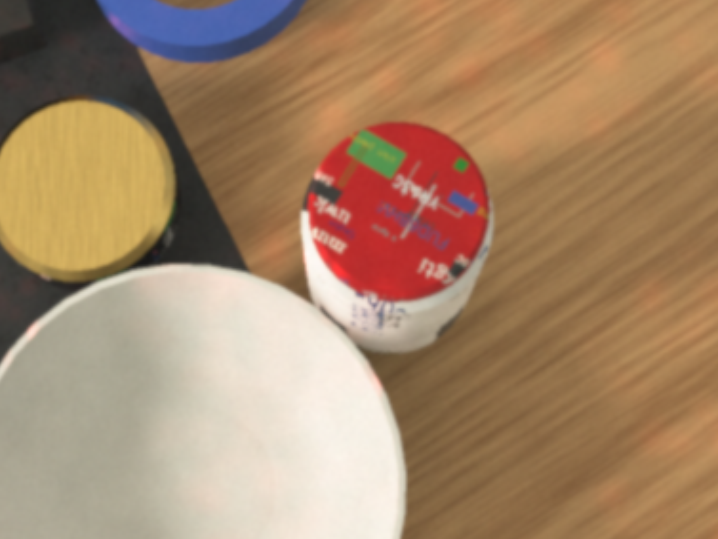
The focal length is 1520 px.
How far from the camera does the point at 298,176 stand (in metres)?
0.695

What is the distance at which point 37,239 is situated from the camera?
25.65 inches

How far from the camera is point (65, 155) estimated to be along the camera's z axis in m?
0.659

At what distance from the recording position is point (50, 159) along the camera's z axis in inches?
25.94

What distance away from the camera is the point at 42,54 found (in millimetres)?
705

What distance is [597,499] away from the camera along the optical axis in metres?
0.667

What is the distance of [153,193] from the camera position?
65.6 cm

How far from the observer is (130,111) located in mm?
666

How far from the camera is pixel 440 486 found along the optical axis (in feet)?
2.190

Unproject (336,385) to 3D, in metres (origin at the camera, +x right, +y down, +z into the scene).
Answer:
(-0.010, 0.050, 0.651)
